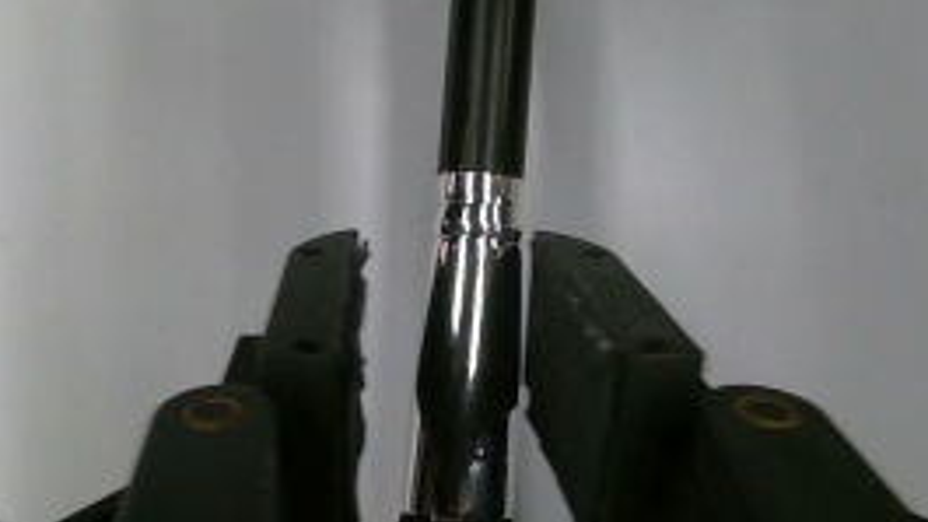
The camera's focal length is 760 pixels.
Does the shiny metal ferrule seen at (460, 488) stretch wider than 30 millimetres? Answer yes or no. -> No
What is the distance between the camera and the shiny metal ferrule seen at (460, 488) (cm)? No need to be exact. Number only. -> 9
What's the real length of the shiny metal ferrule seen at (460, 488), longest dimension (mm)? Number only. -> 41
